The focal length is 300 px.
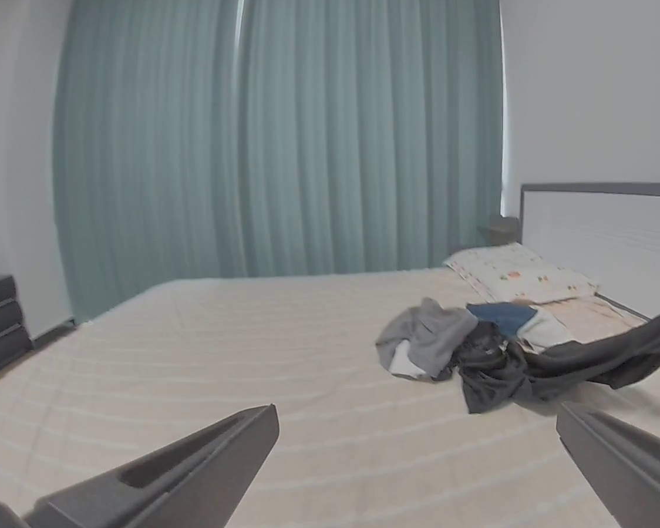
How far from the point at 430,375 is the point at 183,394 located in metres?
0.56

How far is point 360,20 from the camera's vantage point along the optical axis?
62.49 inches

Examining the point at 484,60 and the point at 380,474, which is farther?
the point at 484,60

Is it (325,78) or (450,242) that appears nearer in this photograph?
(325,78)

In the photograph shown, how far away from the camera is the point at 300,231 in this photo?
1905mm

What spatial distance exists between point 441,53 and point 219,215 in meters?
1.72

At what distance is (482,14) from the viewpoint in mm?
1456

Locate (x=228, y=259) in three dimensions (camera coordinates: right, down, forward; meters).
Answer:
(-0.659, -0.026, 1.990)

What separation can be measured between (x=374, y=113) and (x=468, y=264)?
3.487 ft

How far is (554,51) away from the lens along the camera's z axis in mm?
978

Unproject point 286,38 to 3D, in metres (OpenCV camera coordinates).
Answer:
(-0.344, -1.378, 1.664)

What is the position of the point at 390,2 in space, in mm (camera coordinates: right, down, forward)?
(275, -1661, 1536)

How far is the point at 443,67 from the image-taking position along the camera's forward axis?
5.256ft

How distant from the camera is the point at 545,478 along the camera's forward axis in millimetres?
311

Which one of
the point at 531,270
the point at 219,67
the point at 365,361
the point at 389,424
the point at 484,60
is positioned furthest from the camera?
the point at 219,67

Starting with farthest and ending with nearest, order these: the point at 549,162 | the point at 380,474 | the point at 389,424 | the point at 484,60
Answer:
1. the point at 484,60
2. the point at 549,162
3. the point at 389,424
4. the point at 380,474

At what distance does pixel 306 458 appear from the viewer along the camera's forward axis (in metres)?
0.46

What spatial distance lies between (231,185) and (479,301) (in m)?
1.57

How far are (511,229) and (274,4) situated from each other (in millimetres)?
2056

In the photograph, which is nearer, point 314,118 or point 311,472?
point 311,472

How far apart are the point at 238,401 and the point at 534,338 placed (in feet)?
2.33

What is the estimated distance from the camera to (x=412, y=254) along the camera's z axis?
187.1 centimetres

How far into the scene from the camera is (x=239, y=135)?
5.986 feet
